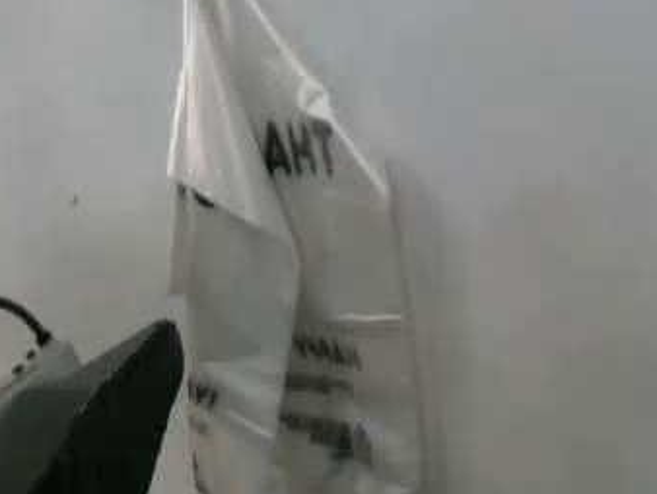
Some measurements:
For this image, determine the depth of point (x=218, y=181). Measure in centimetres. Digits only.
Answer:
51.8
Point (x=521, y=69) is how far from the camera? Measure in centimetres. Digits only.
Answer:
43.2
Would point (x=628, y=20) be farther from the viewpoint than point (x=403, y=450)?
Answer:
no
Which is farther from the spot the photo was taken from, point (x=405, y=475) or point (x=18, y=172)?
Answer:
point (x=18, y=172)
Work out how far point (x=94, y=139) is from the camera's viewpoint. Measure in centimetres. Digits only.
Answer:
62.8
